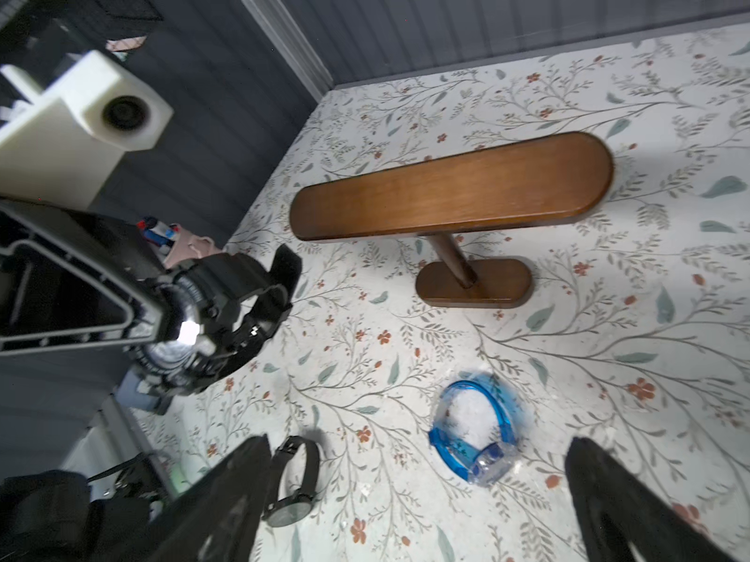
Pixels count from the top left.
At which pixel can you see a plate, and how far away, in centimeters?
I can't spot any plate.
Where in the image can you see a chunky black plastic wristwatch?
<214, 312>
